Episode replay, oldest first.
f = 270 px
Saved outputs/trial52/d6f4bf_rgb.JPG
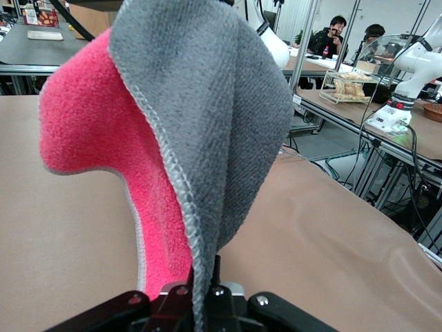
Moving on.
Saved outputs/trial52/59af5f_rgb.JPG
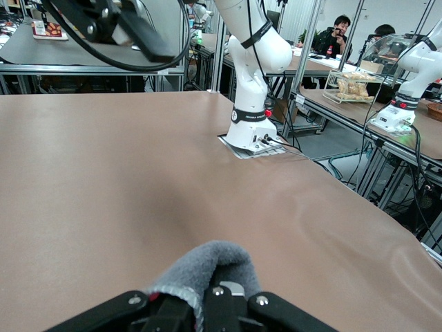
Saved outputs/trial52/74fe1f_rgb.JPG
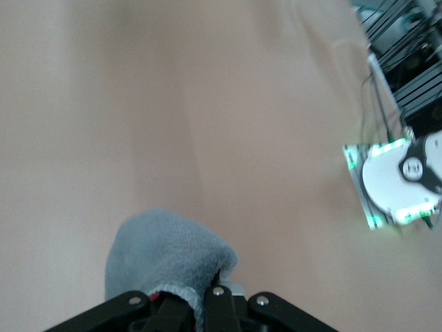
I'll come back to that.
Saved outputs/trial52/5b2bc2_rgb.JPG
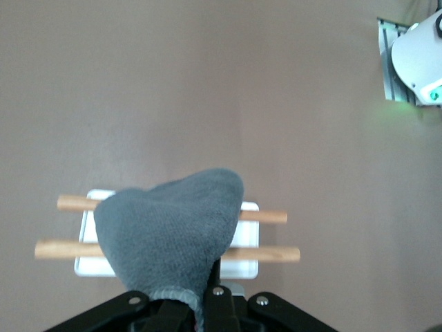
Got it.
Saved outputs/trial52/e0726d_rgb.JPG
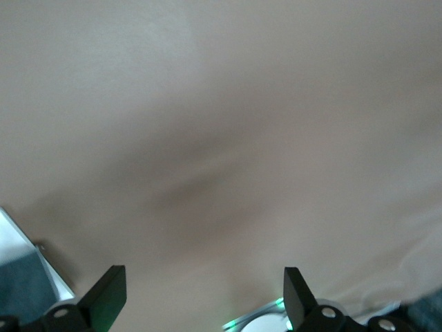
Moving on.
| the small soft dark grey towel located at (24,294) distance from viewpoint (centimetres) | 47 |
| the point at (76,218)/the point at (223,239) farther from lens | point at (223,239) |
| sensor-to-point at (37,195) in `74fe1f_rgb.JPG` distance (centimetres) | 39 |
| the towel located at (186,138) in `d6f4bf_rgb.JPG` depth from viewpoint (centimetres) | 12 |
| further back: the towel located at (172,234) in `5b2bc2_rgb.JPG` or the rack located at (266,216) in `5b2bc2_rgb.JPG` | rack |
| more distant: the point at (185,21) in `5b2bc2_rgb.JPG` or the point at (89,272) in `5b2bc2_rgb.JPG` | point at (185,21) in `5b2bc2_rgb.JPG` |
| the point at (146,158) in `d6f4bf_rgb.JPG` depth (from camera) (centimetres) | 17 |
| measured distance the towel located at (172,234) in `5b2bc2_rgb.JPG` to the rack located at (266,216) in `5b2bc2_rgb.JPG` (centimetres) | 17 |
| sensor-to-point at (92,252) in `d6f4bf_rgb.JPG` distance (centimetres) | 53 |
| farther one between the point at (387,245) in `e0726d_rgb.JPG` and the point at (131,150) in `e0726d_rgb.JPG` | point at (387,245) in `e0726d_rgb.JPG` |
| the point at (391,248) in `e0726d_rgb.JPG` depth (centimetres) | 72 |
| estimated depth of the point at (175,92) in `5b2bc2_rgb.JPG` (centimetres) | 42 |
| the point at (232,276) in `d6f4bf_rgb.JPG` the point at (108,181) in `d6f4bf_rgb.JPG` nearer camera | point at (232,276) in `d6f4bf_rgb.JPG` |
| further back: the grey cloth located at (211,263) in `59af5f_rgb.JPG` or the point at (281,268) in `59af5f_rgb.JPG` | point at (281,268) in `59af5f_rgb.JPG` |
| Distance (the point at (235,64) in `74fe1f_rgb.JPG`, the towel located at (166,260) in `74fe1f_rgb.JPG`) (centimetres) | 56 |
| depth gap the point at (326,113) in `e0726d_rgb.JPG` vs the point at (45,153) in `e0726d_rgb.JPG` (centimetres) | 9 |
